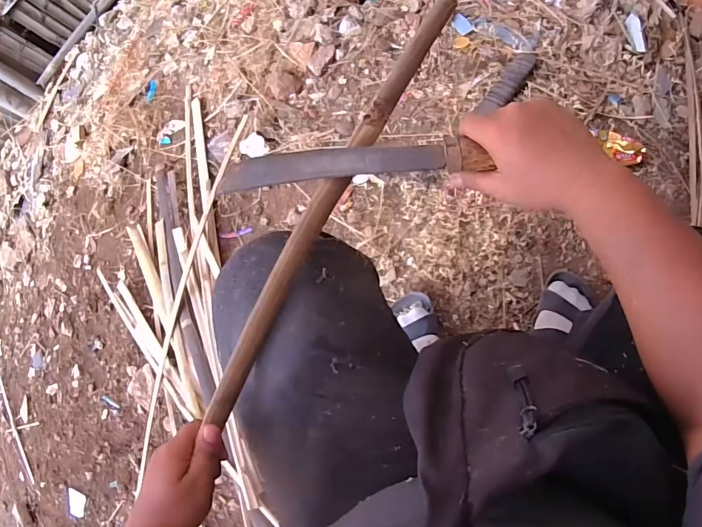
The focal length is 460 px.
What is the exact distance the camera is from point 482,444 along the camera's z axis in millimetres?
246

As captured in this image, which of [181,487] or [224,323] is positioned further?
[224,323]

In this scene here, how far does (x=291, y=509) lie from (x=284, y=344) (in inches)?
6.69

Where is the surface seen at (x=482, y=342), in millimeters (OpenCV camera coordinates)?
(101, 60, 337)

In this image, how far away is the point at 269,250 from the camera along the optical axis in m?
0.428

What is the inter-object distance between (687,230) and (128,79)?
1.360 metres

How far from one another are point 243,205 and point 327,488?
0.666 meters

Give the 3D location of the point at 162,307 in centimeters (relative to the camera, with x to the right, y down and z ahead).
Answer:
(-39.7, 8.4, 89.7)

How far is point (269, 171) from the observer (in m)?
0.428

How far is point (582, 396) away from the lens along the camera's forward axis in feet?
0.818

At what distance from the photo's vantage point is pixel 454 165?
0.391 m

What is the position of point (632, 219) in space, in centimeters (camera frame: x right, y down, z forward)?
(20.0, -3.7, 28.1)

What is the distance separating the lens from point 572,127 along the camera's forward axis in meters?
0.321

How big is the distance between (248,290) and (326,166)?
135 mm

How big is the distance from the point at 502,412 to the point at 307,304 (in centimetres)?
20.3

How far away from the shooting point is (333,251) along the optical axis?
0.441 meters

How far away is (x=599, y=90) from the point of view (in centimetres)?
78.3

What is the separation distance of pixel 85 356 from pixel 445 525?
1067mm

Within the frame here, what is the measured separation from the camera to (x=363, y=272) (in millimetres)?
448
